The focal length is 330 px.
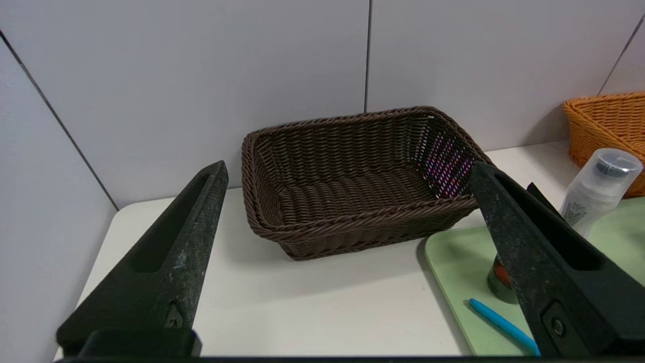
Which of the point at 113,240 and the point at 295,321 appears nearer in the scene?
the point at 295,321

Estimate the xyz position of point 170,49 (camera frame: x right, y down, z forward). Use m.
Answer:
(-0.174, -0.152, 0.378)

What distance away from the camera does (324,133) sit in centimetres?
47.2

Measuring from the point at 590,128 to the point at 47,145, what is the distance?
0.735 metres

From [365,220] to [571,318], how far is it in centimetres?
26.7

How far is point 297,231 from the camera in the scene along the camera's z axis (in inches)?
12.97

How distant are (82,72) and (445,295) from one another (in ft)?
1.609

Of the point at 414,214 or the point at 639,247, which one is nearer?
the point at 414,214

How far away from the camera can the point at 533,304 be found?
8.4 centimetres

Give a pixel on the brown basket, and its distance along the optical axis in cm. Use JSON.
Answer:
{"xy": [352, 176], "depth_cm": 51.9}

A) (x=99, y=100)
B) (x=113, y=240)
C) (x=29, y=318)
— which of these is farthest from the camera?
(x=113, y=240)

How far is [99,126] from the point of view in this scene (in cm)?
42.1

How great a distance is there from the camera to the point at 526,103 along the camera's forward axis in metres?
0.520

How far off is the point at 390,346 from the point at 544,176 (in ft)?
1.266

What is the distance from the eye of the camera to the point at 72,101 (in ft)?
1.292

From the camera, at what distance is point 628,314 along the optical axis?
62 millimetres

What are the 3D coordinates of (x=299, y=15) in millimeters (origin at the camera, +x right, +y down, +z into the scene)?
(-23, -192, 380)

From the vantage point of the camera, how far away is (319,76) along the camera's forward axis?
43.2 cm
